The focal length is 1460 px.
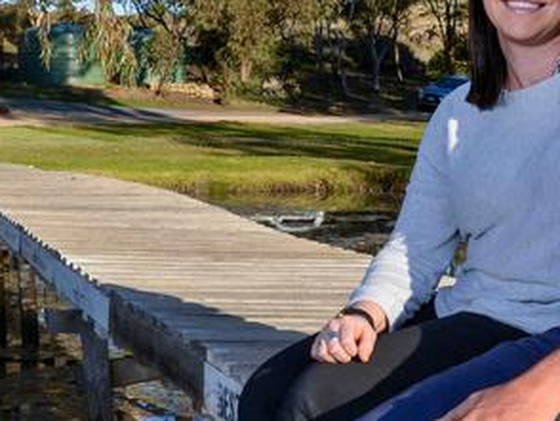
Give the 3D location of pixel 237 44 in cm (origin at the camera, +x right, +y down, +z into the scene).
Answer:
(-122, -473, 4168)

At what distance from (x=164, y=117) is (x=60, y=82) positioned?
804cm

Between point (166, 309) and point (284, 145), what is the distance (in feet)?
75.8

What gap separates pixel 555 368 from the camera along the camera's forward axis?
2514 mm

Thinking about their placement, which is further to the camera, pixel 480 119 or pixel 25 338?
pixel 25 338

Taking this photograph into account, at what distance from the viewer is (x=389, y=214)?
20462mm

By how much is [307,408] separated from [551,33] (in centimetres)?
110

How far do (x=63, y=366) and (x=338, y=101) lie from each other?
33637 millimetres

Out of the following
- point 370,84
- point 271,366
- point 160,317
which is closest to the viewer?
point 271,366

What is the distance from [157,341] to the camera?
19.1 feet

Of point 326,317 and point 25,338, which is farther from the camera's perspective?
point 25,338

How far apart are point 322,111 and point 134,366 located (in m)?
34.4

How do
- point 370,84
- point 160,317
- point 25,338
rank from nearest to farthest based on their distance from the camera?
point 160,317
point 25,338
point 370,84

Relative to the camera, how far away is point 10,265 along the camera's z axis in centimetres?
1470

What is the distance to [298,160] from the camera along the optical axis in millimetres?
24680

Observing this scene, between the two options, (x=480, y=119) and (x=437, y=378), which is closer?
(x=437, y=378)

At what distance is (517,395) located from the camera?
2.50 meters

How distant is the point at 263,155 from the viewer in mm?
26763

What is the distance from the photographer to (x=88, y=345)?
26.8 feet

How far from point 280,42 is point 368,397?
42630 millimetres

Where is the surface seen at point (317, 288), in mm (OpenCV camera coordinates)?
(178, 373, 6957)

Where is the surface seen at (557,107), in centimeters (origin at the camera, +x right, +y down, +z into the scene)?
(64, -24, 335)

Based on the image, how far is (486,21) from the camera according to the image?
3.50 metres
